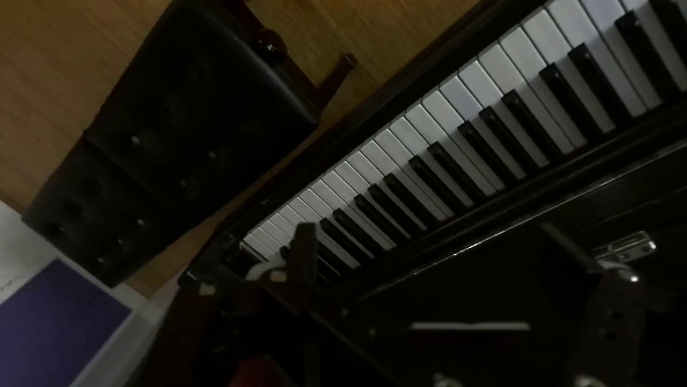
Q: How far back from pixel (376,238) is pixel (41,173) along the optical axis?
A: About 1.238 m further away.
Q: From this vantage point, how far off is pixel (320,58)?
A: Pixel (320,58) sits about 1.195 m away.
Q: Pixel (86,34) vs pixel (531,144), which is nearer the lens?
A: Pixel (531,144), I think.
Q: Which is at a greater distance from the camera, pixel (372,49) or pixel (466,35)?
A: Looks like pixel (372,49).
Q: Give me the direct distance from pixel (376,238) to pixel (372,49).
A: My estimate is 0.766 m.
